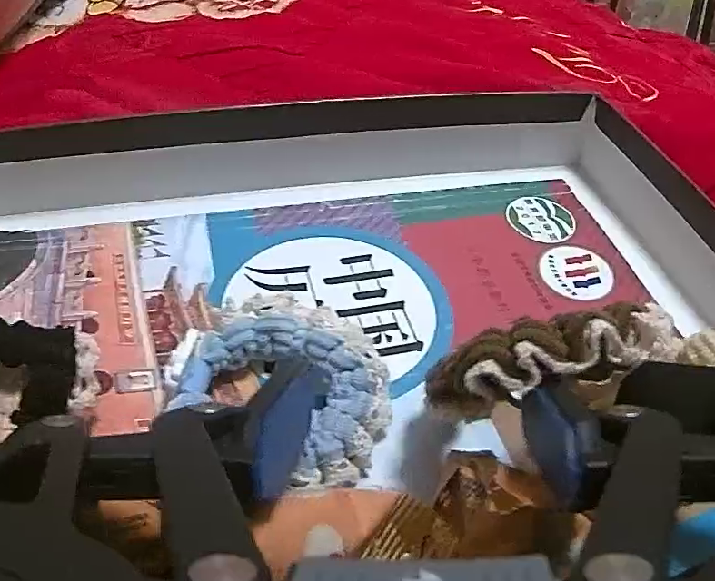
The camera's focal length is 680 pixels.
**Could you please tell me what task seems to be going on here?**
The grippers seem to be handling scrunchies over an open box.

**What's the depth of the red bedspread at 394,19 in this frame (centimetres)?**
45.2 cm

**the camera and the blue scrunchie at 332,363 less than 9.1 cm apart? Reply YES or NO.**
NO

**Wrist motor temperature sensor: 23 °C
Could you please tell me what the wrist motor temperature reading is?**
It is 23 °C.

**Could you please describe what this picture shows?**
Gripper jaws are positioned over a shallow box that holds several scrunchies and a book with Chinese characters on its cover, all resting on a red cloth.

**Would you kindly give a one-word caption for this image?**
Scrunchies

